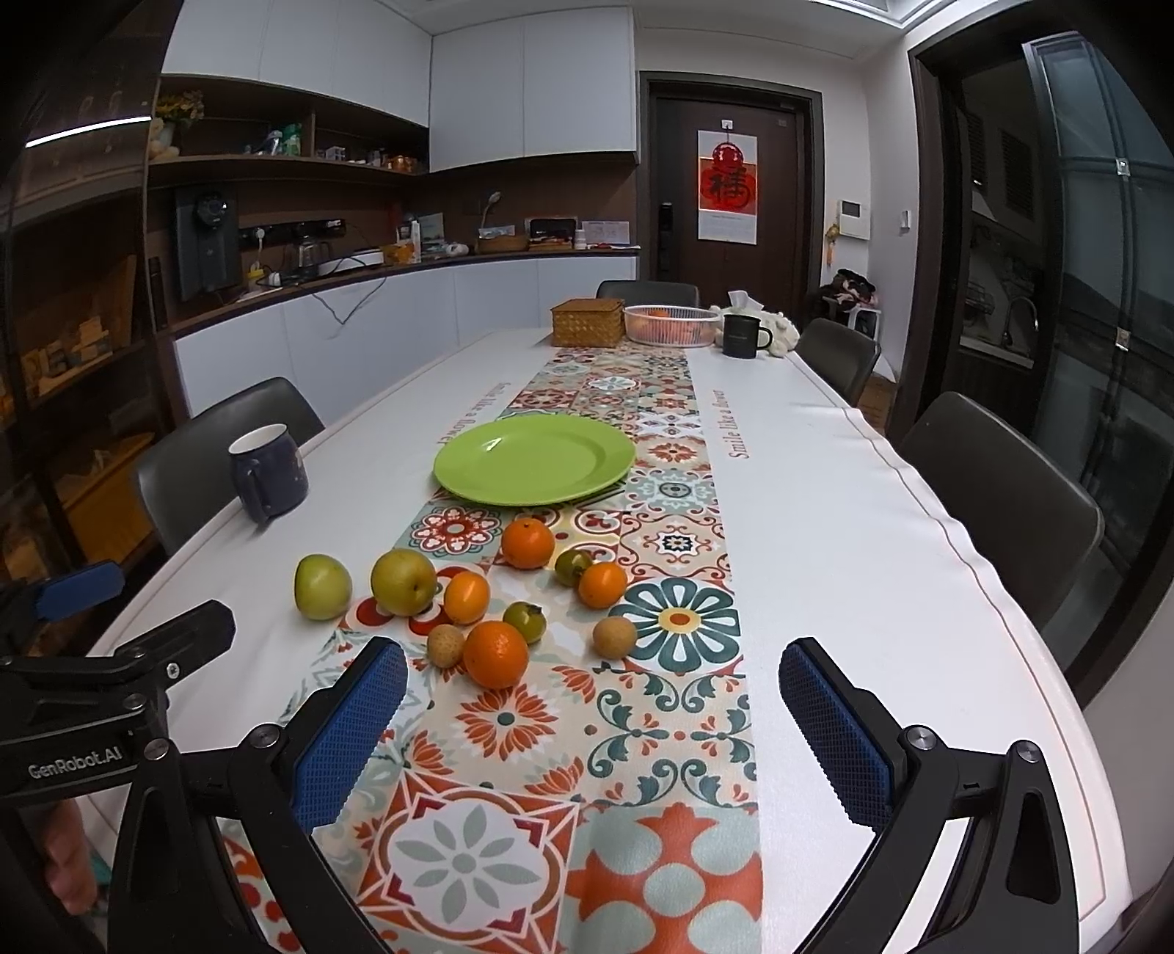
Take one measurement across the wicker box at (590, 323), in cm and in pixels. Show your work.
Physical size ≈ 16.9 cm
Edge pixels: (552, 323), (622, 323)
Apparent size = 622 - 552 = 70 px
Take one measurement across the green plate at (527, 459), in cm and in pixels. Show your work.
Physical size ≈ 22.0 cm
Edge pixels: (434, 468), (634, 451)
Apparent size = √((634 - 434)² + (468 - 451)²) = 201 px
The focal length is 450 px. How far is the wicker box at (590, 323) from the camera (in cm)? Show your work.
Distance = focal length · physical size / apparent size = 450 · 16.9 / 70 = 108.6 cm
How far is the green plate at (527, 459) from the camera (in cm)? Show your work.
Distance = focal length · physical size / apparent size = 450 · 22.0 / 201 = 49.3 cm
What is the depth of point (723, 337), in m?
1.009
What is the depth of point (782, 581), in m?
0.338
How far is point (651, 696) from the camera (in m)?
0.254
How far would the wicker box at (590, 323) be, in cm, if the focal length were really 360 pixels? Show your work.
Distance = focal length · physical size / apparent size = 360 · 16.9 / 70 = 86.9 cm
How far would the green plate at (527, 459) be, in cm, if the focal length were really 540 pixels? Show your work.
Distance = focal length · physical size / apparent size = 540 · 22.0 / 201 = 59.1 cm
